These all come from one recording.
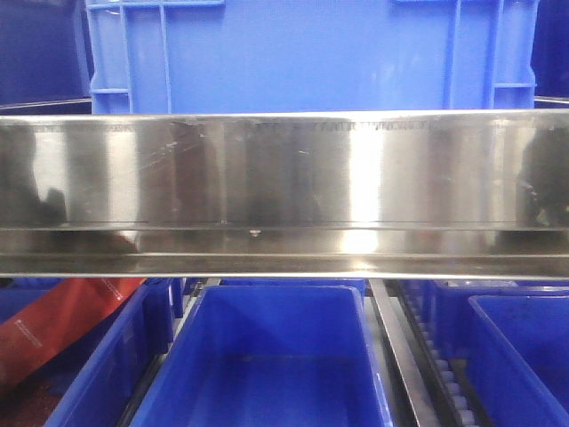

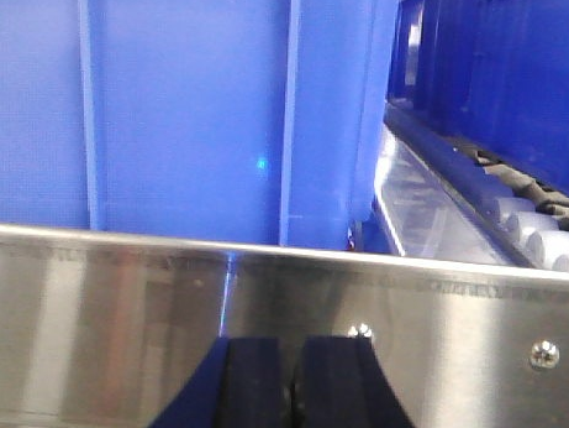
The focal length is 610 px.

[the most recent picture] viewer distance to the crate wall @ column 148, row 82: 0.212 m
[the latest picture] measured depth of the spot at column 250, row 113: 0.217 m
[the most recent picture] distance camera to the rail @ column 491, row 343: 0.207 m
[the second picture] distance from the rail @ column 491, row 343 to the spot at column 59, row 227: 0.154 m
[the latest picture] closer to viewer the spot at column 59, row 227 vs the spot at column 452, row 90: the spot at column 59, row 227
